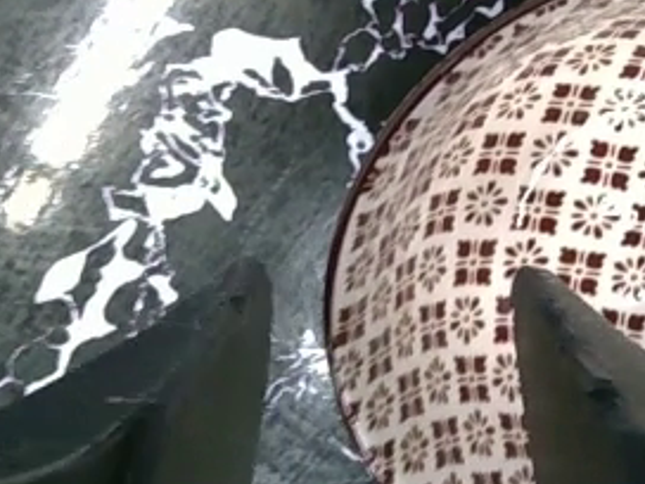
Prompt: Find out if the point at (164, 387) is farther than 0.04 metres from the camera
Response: yes

